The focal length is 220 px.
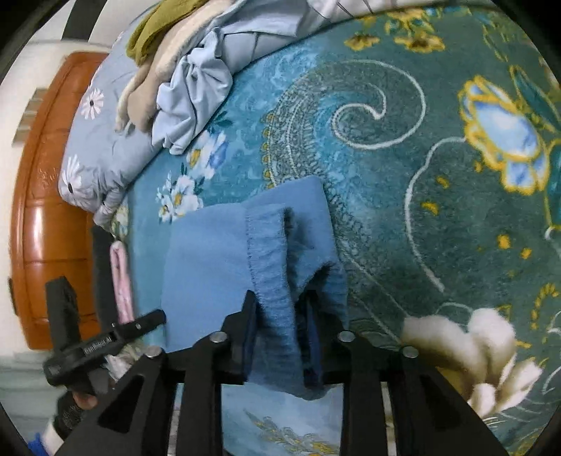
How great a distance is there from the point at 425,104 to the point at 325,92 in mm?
83

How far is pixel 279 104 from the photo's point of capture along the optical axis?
0.177m

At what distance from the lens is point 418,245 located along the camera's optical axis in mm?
112

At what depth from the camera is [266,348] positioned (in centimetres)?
10.8

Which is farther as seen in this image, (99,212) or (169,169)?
(99,212)

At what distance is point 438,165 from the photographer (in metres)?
0.102

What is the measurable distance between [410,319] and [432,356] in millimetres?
34

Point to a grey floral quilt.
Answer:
[105,140]

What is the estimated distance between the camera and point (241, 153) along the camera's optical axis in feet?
0.675

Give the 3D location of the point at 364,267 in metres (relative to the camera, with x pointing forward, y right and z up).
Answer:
(0.134, 0.056, -0.019)

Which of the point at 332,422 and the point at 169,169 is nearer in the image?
the point at 332,422

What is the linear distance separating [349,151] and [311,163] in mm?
31

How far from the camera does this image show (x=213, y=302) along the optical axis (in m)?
0.149

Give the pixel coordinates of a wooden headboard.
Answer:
(41,210)

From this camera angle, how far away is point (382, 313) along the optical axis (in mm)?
125

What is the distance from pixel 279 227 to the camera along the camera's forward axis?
11.0cm

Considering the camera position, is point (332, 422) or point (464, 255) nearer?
point (464, 255)

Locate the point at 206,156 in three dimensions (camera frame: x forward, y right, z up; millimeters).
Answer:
(244, -92, 103)

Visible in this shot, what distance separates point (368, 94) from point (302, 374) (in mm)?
193
